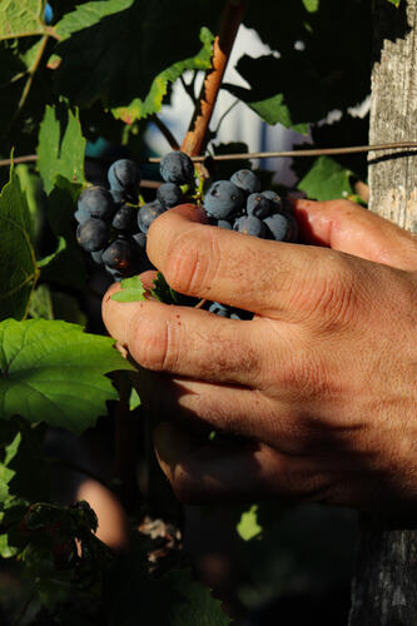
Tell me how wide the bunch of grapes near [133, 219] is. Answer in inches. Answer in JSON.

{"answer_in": 3.3}

